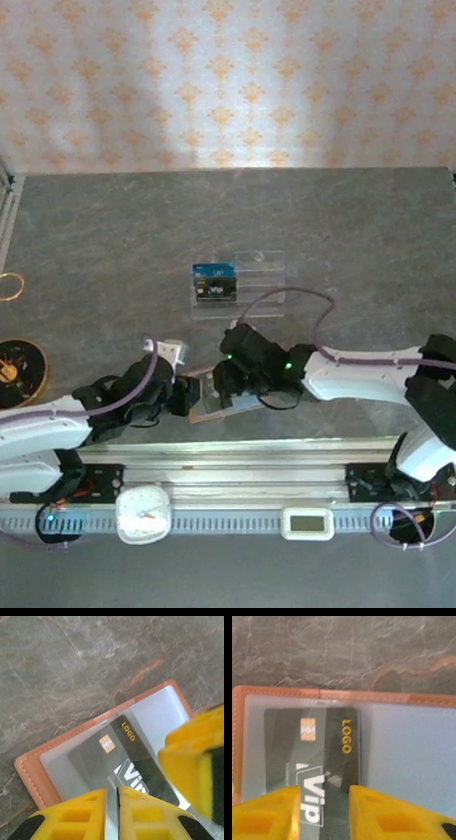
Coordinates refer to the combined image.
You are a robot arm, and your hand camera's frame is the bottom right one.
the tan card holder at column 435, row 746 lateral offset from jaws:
4.6 cm right
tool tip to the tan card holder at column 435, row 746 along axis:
1.6 cm
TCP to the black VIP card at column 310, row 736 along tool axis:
3.7 cm
